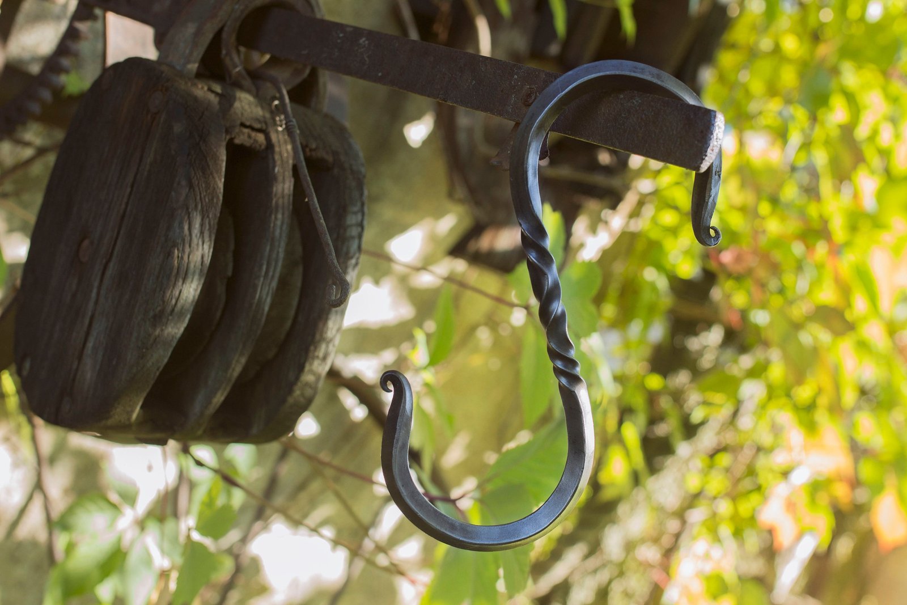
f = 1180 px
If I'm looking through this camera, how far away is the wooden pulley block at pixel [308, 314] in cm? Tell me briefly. It's about 50.5 centimeters away.
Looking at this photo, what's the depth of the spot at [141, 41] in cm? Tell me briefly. It's 57.7 centimeters away.
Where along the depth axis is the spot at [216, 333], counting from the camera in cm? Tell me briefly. Roughly 49.2 centimeters from the viewpoint.
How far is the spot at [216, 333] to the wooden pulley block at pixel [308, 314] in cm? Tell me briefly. Best guess: 4.0 centimeters.
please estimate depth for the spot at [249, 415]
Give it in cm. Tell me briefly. About 51.6 centimeters.
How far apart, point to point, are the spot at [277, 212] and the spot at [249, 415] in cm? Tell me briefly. approx 9.3 centimeters
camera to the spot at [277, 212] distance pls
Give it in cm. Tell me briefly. Estimated at 48.6 centimeters.
